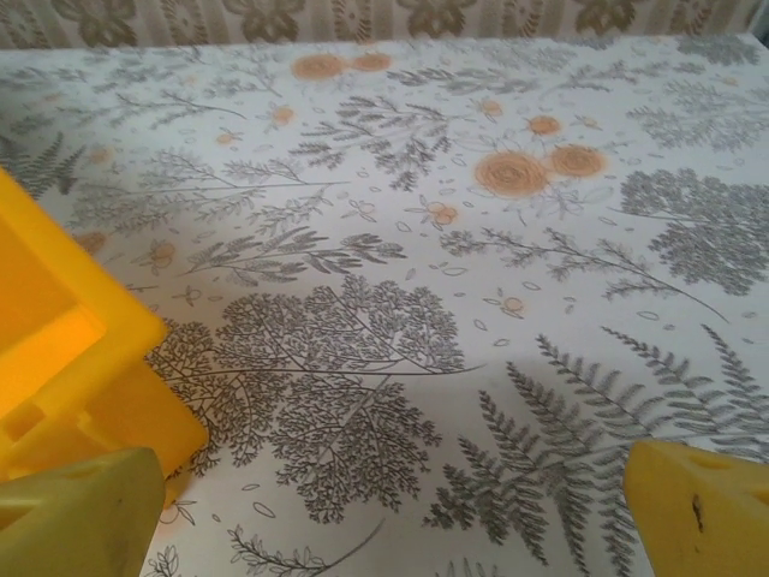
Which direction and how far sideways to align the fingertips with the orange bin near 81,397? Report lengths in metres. Probably 0.073 m to the left.
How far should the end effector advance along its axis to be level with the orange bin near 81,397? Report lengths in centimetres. 1.9 cm forward.
